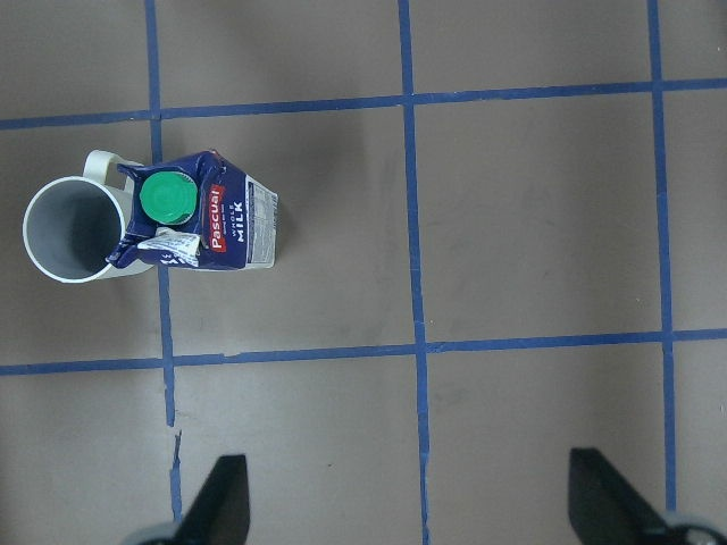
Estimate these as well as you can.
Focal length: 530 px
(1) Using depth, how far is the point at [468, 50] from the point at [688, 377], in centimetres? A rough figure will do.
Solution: ~38 cm
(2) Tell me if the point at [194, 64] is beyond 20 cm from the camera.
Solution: yes
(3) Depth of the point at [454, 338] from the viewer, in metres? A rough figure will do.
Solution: ~0.51 m
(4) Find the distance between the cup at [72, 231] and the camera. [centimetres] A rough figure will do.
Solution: ~47 cm
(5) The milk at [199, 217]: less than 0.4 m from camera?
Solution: yes
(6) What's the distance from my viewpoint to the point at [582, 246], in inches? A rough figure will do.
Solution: ~20 in
